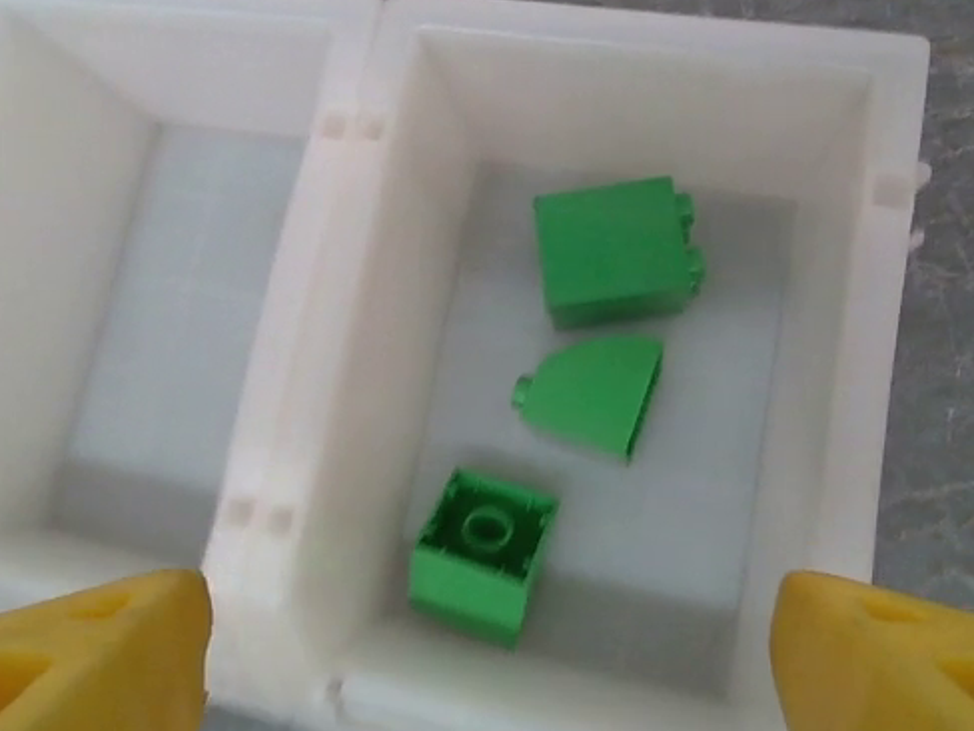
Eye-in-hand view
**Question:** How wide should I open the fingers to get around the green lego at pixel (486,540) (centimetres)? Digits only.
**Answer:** 3.2

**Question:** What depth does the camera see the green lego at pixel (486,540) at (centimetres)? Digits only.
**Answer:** 20.8

